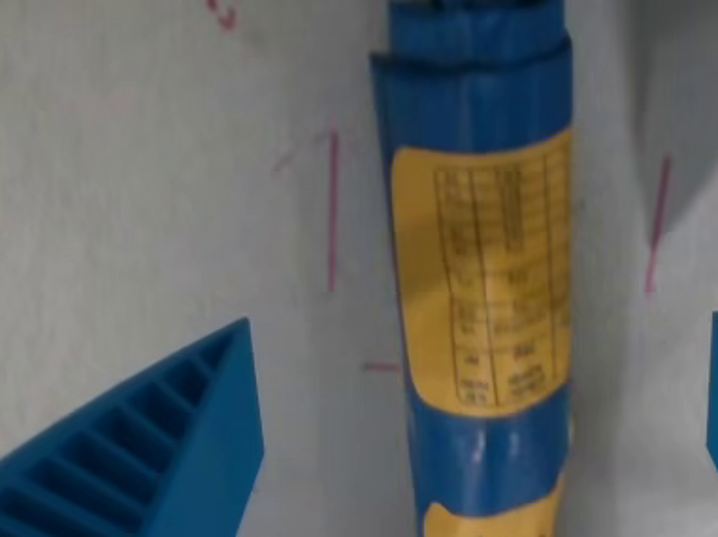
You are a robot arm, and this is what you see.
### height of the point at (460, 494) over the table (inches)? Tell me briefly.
It's 1.3 in up.

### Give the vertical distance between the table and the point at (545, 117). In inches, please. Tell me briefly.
It's 1.3 in up.

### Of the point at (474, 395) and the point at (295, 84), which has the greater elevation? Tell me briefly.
The point at (474, 395) is higher.

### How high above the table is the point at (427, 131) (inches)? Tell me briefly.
Its height is 1.3 in.

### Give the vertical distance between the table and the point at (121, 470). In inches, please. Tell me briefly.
It's 4.5 in up.

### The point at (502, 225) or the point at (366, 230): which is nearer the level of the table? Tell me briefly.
It's the point at (366, 230).

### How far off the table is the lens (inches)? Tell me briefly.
It's 8.5 in up.

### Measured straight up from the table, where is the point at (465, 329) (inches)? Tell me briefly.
Its height is 1.4 in.

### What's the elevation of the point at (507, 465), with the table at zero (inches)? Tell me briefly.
It's 1.3 in up.

